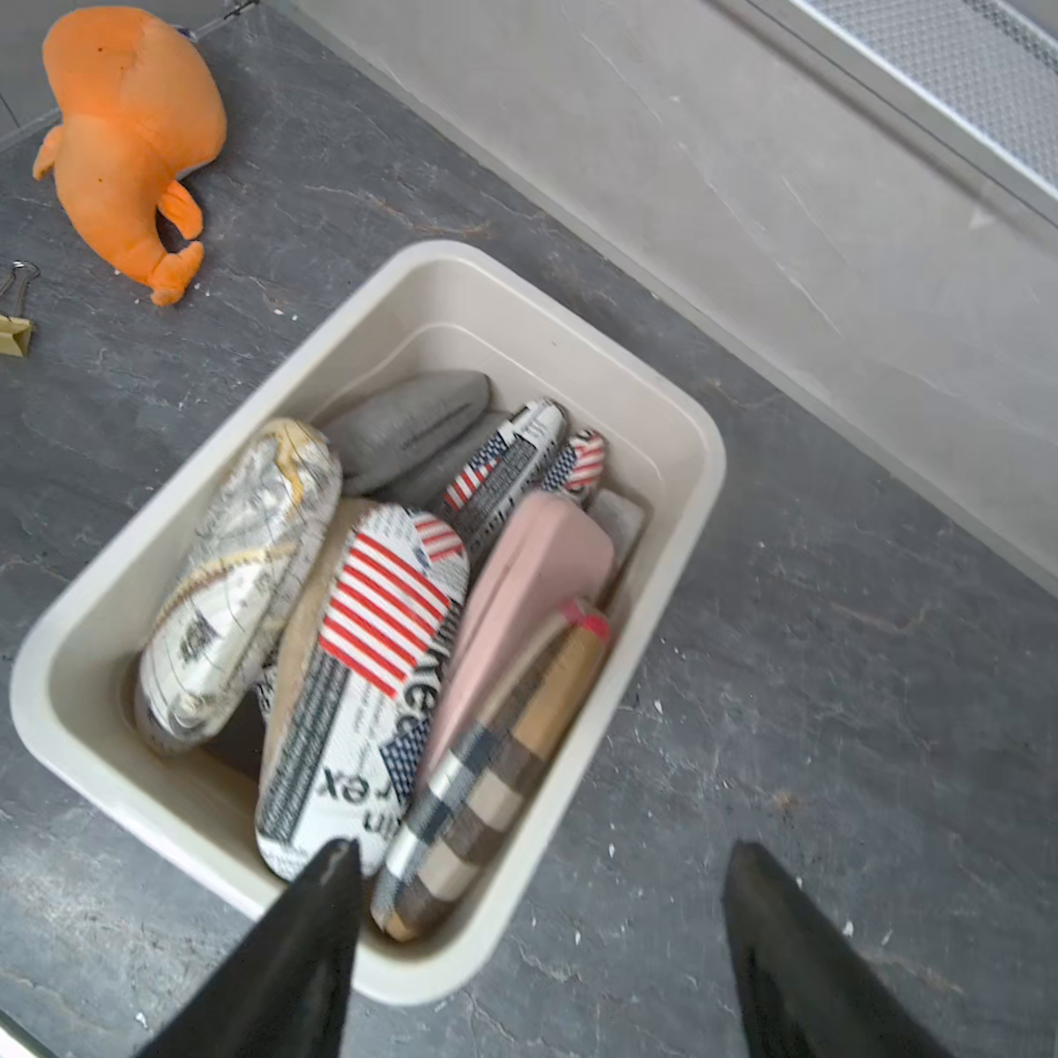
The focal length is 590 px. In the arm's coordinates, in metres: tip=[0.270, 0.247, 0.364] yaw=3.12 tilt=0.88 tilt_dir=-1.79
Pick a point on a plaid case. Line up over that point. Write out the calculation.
Plaid case: pixel (491, 771)
Going straight down, the gripper lands at: (461, 822)
Gap right in the picture ≈ 0.011 m
Gap up in the picture ≈ 0.019 m
Picture right, in the arm's axes = (cos(yaw), sin(yaw)) = (cos(3.12), sin(3.12)) = (-1.000, 0.022)
Picture up, in the arm's axes = (-sin(yaw), cos(yaw)) = (-0.022, -1.000)
Move = gap right × picture right + gap up × picture up = 0.011 × (-1.000, 0.022) + 0.019 × (-0.022, -1.000) = (-0.011, -0.019) m
Goal = tip + move = (0.270, 0.247) + (-0.011, -0.019) = (0.259, 0.228) m
Length of the move = √((-0.011)² + (-0.019)²) = 0.022 m
Lined up before moving (within 0.02 m)? 0.022 ≥ 0.02, so no
